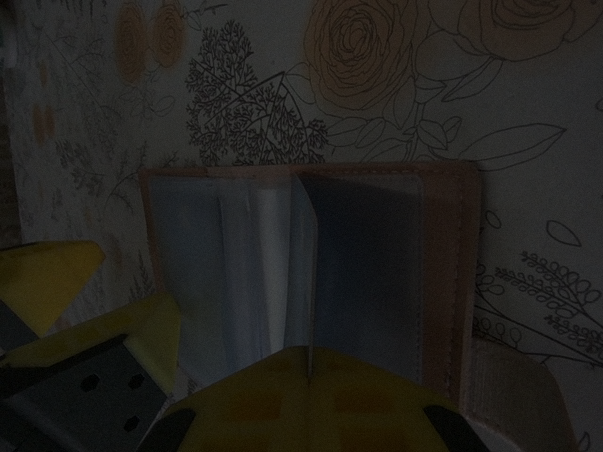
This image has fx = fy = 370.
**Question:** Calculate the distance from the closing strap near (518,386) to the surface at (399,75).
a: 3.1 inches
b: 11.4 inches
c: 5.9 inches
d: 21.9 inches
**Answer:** a

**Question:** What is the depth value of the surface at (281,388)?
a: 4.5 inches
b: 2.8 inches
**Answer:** b

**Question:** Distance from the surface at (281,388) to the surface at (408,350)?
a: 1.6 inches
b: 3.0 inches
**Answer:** a

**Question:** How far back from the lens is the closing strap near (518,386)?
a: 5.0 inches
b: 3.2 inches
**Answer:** b

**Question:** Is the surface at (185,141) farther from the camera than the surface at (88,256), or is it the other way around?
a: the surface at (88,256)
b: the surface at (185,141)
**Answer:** a

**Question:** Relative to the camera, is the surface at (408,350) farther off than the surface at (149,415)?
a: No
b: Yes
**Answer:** a

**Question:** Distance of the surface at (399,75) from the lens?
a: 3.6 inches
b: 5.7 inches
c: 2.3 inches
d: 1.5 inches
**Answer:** a

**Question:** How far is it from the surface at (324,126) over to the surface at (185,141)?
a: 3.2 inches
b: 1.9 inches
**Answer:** a

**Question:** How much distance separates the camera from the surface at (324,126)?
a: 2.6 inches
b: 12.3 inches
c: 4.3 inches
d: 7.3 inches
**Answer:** c

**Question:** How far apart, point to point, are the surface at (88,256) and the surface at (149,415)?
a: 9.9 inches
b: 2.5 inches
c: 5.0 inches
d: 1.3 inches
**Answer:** c

